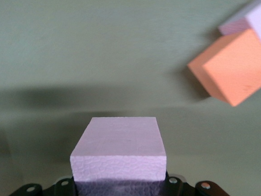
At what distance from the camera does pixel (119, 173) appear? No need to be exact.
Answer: 4 inches
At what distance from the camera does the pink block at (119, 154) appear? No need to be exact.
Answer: 4 inches
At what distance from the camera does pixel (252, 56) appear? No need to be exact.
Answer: 7 inches
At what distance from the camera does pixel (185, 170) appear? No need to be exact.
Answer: 11 inches
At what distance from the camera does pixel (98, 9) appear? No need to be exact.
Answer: 9 inches
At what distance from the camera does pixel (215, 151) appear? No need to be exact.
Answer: 10 inches
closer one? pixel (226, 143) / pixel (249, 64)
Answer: pixel (249, 64)
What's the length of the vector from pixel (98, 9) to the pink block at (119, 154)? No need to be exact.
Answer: 8 inches
